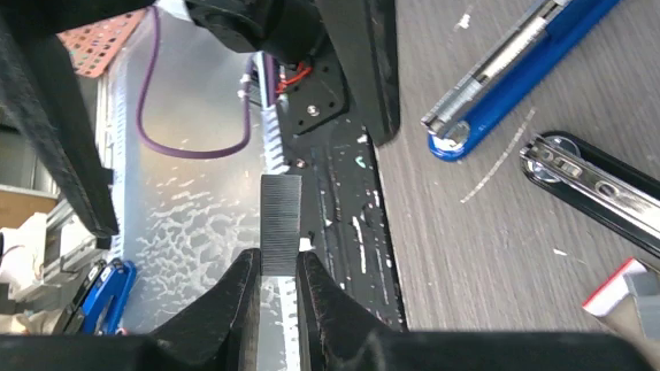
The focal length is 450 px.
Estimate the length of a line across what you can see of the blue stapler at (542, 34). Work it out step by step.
Real size ≈ 3.6 cm
Endpoints: (524, 17), (564, 55)
Apparent size = √((564 - 524)² + (55 - 17)²) = 55 px
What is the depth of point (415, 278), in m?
0.34
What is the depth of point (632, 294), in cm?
24.7
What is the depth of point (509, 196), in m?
0.30
